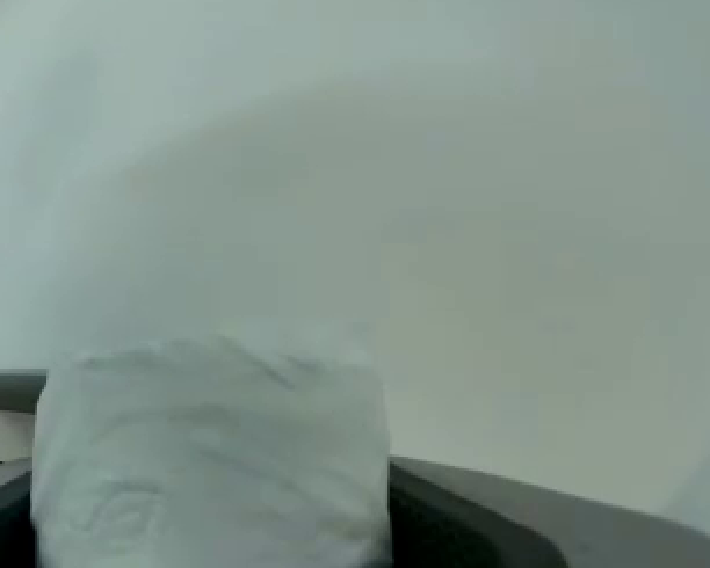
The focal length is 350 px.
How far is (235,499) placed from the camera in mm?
63

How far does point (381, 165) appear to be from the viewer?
252 mm

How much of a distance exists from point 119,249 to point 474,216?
27.8cm

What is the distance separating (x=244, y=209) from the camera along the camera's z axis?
251mm

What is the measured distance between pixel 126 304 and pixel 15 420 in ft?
0.65

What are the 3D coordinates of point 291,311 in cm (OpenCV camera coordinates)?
(-4.2, 1.9, 23.6)

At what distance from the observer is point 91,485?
53mm

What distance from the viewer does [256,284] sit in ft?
0.79

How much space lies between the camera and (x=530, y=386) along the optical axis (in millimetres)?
223

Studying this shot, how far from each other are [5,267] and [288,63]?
14.96 inches

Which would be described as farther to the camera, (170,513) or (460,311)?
(460,311)

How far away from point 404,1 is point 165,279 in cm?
32.3

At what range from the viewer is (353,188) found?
250 mm

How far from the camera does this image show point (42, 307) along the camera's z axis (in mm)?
249

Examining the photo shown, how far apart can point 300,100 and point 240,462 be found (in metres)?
0.27

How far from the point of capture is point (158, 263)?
0.813 feet

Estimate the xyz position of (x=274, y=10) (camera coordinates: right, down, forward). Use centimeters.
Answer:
(-5.6, -26.8, 29.0)

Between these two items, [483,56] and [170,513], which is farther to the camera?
[483,56]

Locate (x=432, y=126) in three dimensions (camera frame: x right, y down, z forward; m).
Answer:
(0.061, -0.111, 0.255)

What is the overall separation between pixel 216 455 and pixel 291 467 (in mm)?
17

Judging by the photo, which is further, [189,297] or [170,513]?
[189,297]
